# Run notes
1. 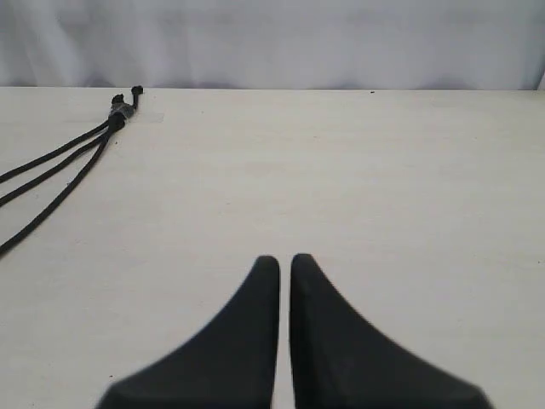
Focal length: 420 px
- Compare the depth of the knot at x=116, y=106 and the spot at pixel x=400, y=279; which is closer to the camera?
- the spot at pixel x=400, y=279
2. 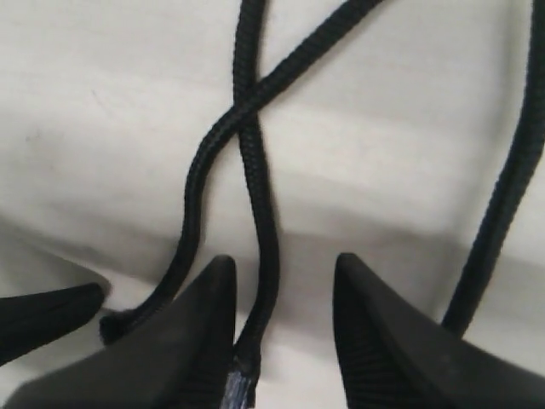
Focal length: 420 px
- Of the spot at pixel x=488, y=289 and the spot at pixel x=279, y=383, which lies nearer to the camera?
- the spot at pixel x=488, y=289
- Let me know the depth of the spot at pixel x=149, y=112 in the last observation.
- 140 mm
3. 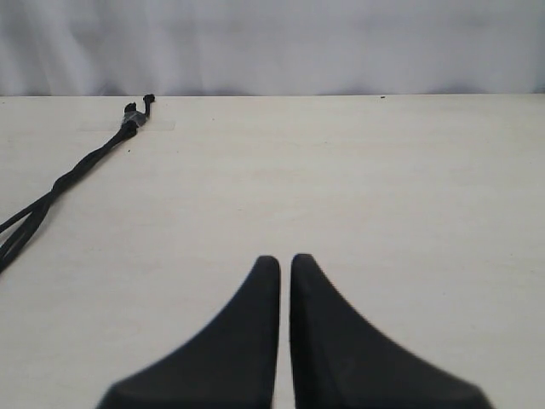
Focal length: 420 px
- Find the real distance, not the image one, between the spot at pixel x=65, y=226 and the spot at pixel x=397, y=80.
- 528 mm
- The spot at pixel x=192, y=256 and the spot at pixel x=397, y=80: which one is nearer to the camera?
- the spot at pixel x=192, y=256
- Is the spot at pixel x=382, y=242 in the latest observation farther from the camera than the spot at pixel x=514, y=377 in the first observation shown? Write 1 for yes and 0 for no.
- 1
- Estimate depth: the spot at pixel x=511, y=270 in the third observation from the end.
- 367 mm
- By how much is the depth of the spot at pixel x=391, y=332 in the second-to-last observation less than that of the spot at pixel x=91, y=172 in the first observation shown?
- 416 mm
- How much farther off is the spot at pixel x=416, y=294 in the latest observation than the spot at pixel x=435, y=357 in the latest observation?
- 47 mm
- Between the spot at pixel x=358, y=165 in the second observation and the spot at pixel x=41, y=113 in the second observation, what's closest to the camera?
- the spot at pixel x=358, y=165 in the second observation
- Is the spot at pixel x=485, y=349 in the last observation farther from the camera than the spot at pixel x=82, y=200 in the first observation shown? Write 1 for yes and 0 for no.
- 0
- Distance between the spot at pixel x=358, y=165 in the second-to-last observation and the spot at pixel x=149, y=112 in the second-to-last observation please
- 70 mm
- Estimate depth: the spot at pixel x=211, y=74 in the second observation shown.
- 129 mm
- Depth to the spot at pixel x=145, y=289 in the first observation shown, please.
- 350 mm
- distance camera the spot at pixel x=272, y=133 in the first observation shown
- 571 mm
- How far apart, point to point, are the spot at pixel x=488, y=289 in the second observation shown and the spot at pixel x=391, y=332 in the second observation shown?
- 64 mm
